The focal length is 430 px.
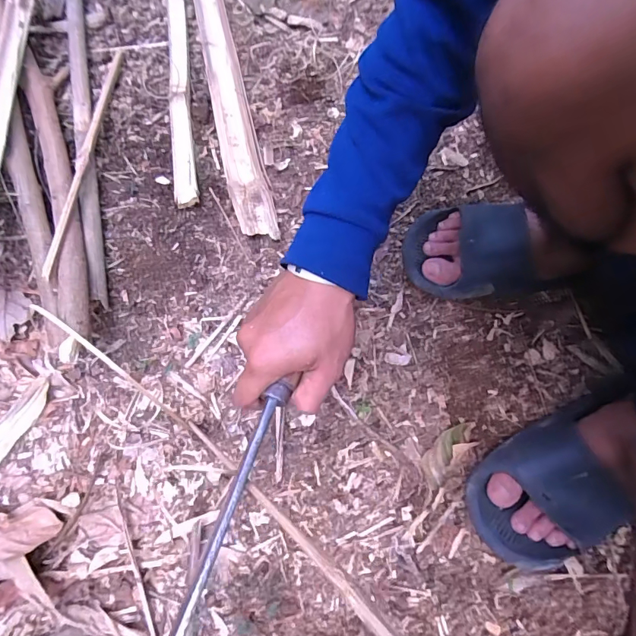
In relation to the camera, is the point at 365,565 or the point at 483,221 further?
the point at 483,221

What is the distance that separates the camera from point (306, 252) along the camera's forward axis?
12.45 inches

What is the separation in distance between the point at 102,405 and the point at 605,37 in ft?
1.708

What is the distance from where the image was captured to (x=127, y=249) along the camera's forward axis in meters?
0.503

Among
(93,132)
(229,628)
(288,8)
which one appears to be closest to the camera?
(229,628)

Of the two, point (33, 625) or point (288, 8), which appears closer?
point (33, 625)

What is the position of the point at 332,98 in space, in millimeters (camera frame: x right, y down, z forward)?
(20, -311, 577)

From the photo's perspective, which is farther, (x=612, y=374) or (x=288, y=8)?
(x=288, y=8)

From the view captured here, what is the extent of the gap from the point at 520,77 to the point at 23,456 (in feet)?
1.867

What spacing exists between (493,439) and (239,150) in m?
0.463

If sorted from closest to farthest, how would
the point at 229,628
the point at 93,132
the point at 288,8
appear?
the point at 229,628 → the point at 93,132 → the point at 288,8

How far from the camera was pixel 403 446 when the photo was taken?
50.2 centimetres

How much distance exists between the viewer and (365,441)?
0.496 m

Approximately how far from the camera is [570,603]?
484mm

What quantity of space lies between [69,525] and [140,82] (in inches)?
21.72

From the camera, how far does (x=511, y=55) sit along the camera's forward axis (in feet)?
0.626

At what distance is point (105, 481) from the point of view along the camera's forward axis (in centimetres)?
47.1

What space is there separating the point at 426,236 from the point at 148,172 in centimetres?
35.9

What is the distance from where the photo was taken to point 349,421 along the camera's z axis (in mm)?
497

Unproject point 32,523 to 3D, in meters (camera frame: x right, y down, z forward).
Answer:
(-0.299, 0.211, 0.454)

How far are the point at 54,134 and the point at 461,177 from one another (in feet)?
1.733

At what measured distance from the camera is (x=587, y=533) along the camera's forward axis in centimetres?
45.2

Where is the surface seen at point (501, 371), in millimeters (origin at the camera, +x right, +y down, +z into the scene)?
(219, 61, 534)
